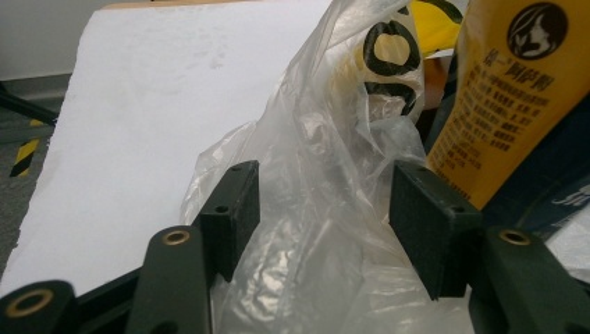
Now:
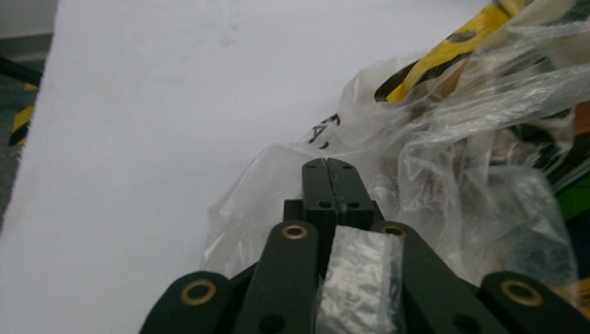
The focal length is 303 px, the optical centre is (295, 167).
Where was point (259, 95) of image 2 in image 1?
[238, 102]
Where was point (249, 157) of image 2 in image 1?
[227, 143]
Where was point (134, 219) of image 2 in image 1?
[135, 183]
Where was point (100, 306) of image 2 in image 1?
[108, 236]
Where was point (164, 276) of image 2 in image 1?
[157, 218]
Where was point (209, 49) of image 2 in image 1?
[200, 70]
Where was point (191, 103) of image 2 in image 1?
[184, 107]
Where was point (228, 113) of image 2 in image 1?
[213, 114]
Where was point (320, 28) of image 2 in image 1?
[291, 55]
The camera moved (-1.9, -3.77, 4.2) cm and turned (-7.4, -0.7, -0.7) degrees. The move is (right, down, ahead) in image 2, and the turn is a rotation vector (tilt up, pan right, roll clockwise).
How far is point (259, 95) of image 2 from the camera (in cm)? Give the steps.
In image 1: (238, 102)
Lens distortion: small
With the camera's turn undone = (238, 102) rotated by (7.4, 0.7, 0.7) degrees = (241, 59)
Parallax in y = 59 − 95 = -36 px
Pixels from centre = 59 − 167 = -108 px
Depth = (focal length × move down − pixels from centre × move ahead) / parallax = (303 × (-3.77) − (-108) × 4.2) / (-36) = (-1142.31 − (-453.6)) / (-36) = -688.71 / (-36) = 19.1 cm
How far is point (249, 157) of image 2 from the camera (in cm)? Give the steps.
In image 1: (227, 143)
Lens distortion: small
With the camera's turn undone = (227, 143) rotated by (7.4, 0.7, 0.7) degrees = (230, 102)
Parallax in y = 102 − 157 = -55 px
Pixels from centre = 102 − 167 = -65 px
Depth = (focal length × move down − pixels from centre × move ahead) / parallax = (303 × (-3.77) − (-65) × 4.2) / (-55) = (-1142.31 − (-273)) / (-55) = -869.31 / (-55) = 15.8 cm
